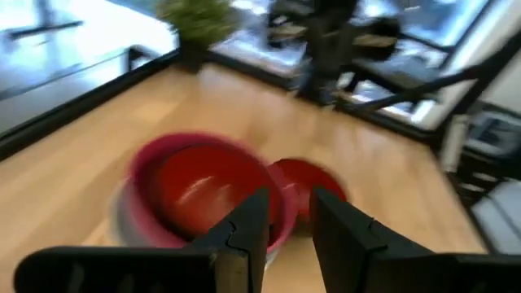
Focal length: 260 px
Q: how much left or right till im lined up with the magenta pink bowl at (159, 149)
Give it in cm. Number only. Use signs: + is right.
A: -10.5
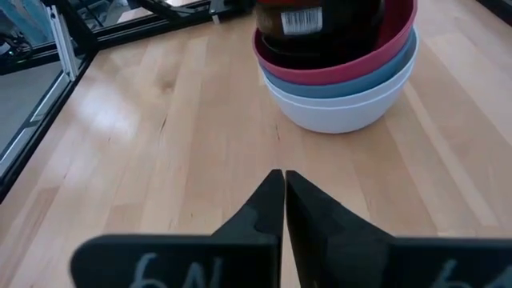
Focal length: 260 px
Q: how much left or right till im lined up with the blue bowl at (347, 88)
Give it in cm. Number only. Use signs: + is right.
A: 7.1
